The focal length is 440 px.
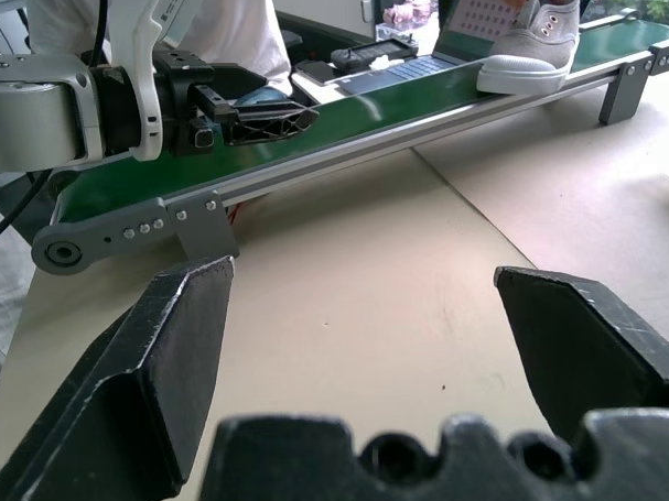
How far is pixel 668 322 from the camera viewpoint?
0.274 metres

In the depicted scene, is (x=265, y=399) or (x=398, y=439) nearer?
(x=398, y=439)

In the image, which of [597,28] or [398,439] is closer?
[398,439]

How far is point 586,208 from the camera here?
0.366 meters

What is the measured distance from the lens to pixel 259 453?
46 mm

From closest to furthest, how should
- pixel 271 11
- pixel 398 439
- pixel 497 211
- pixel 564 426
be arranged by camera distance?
pixel 398 439 < pixel 564 426 < pixel 497 211 < pixel 271 11

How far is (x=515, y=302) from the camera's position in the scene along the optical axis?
0.097m

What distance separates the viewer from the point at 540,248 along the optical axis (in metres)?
0.340

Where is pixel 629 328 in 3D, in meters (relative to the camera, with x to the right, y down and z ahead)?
(0.045, 0.012, 0.065)

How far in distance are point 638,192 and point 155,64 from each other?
1.287 ft

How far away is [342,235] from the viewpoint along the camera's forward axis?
37.9 centimetres

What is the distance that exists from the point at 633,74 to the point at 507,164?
0.554 ft

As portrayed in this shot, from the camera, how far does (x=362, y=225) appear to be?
15.22 inches

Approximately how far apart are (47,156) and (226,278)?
0.189 metres

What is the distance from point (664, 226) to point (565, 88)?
0.175 m

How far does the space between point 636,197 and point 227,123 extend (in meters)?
0.341

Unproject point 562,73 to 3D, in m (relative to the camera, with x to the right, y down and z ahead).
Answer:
(0.209, -0.163, 0.397)

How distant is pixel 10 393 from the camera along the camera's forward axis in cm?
27.5

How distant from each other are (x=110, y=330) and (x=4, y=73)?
0.224 metres

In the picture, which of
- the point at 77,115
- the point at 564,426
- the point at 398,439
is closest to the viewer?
the point at 398,439

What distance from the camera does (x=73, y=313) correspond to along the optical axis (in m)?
0.327

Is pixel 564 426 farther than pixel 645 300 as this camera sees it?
No

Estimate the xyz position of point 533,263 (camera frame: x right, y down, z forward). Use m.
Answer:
(0.152, 0.010, 0.330)
